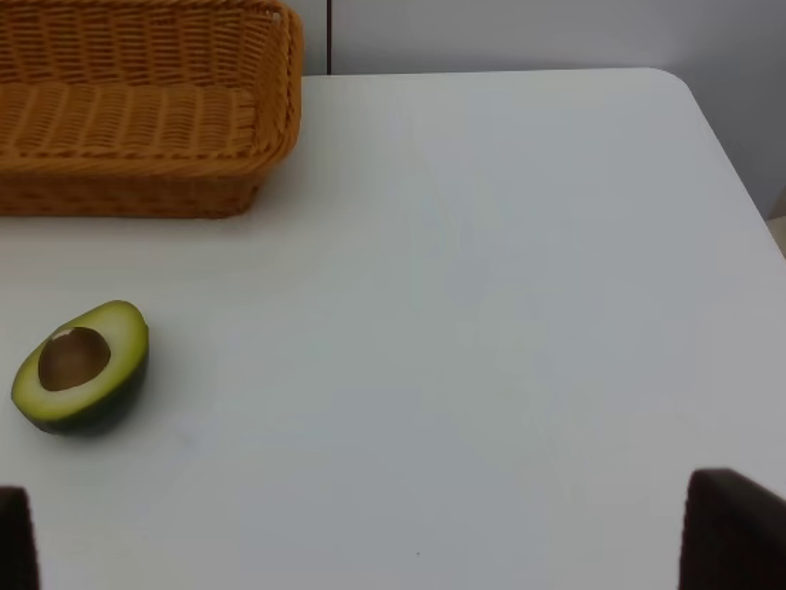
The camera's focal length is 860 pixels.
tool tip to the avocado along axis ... 0.29 metres
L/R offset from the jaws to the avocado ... Left by 0.12 metres
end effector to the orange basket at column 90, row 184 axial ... 0.41 metres
